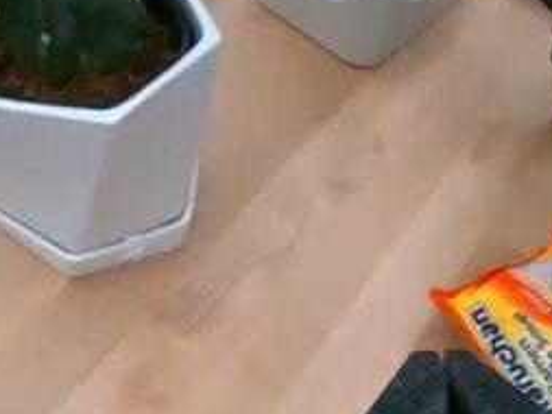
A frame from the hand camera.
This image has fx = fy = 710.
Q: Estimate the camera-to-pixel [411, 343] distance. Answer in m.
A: 0.420
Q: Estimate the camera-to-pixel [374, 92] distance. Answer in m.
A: 0.542
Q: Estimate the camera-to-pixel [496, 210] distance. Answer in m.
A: 0.489
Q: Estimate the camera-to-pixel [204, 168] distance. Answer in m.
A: 0.481
